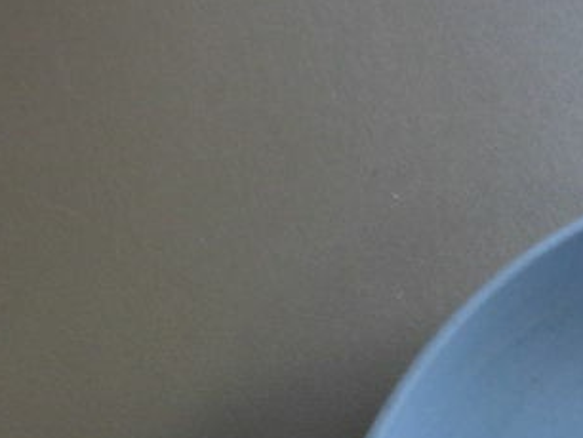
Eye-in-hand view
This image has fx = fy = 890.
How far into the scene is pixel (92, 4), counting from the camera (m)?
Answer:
Approximately 0.20 m.
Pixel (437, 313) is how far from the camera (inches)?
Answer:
Approximately 8 in.
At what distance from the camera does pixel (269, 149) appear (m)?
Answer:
Approximately 0.20 m.
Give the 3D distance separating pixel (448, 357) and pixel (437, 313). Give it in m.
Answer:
Approximately 0.03 m.
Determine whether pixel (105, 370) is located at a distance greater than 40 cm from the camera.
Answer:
No.
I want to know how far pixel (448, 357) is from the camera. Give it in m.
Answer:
Approximately 0.17 m.
